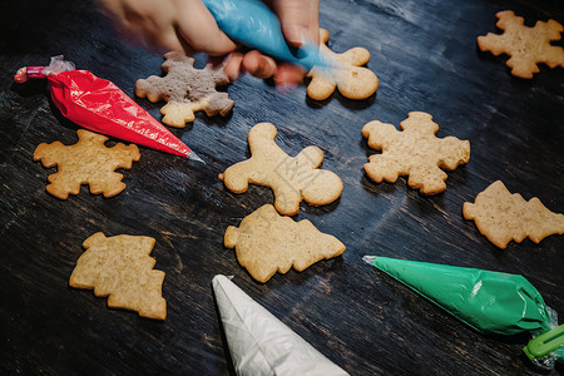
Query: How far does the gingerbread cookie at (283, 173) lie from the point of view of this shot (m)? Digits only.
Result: 0.413
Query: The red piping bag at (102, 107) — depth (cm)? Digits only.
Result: 42.3
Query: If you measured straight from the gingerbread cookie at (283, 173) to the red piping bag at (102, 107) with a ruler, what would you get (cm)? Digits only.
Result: 14.4
